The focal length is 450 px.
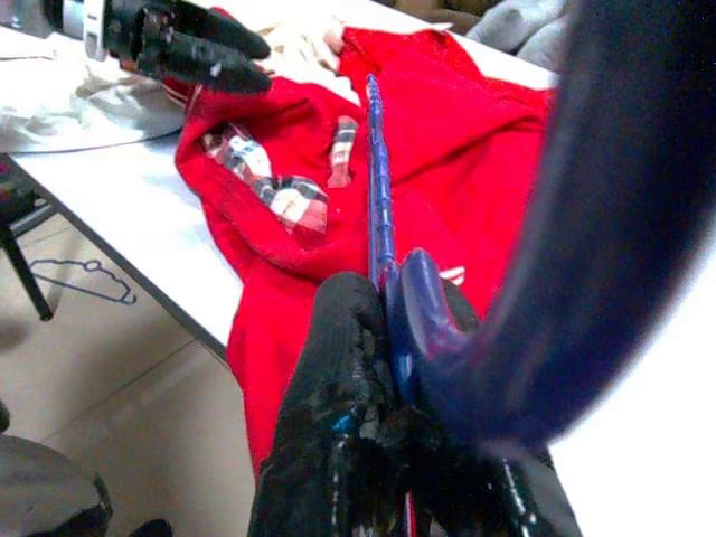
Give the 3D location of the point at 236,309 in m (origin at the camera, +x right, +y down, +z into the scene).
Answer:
(-0.071, 0.027, 0.262)

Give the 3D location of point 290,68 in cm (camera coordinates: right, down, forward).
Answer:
(-6.8, -19.1, 44.4)

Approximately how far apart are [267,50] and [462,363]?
0.355 metres

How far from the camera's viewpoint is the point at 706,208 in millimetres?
37

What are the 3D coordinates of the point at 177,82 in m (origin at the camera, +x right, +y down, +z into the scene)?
(-0.141, -0.140, 0.349)

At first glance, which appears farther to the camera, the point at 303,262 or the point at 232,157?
the point at 232,157

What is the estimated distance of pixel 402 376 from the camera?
0.215ft

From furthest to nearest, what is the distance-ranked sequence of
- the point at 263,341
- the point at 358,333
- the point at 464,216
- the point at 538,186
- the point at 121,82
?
the point at 121,82, the point at 464,216, the point at 263,341, the point at 358,333, the point at 538,186

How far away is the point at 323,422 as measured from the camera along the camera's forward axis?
0.057 meters

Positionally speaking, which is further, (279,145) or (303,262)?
(279,145)

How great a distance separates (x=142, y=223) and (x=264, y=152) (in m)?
0.100

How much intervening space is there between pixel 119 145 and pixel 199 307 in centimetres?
19.4

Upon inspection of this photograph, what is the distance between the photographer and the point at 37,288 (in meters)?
0.965

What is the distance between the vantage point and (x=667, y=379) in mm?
286

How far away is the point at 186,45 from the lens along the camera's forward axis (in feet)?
0.911

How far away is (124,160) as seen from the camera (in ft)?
1.203

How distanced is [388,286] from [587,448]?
0.220m

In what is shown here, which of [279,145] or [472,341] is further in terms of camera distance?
[279,145]

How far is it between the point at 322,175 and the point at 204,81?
10.7 cm

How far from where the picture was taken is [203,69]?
0.933ft

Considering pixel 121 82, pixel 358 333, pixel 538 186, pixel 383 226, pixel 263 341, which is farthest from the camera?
pixel 121 82

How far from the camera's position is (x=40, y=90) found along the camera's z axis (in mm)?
383

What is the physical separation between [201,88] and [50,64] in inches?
7.44
